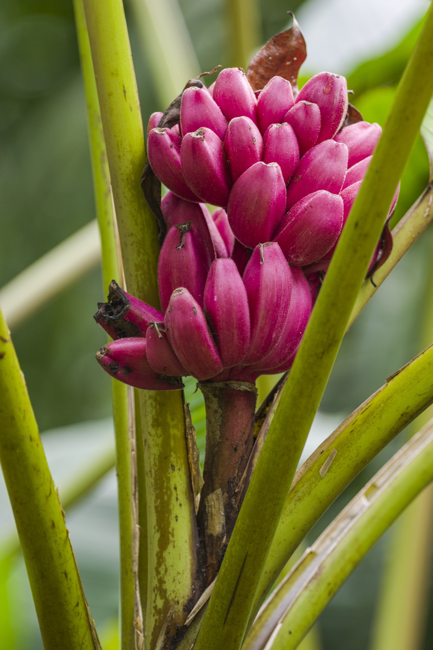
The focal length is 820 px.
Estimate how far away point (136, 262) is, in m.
0.474
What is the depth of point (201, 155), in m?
0.447
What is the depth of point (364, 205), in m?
0.368
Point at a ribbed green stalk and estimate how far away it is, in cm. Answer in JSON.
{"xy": [143, 286], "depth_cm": 47.9}
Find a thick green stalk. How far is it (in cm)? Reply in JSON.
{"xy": [110, 273], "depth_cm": 57.2}
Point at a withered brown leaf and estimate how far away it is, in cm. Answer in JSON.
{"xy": [278, 58], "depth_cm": 51.6}
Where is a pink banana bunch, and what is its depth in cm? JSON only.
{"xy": [245, 242], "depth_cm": 46.2}
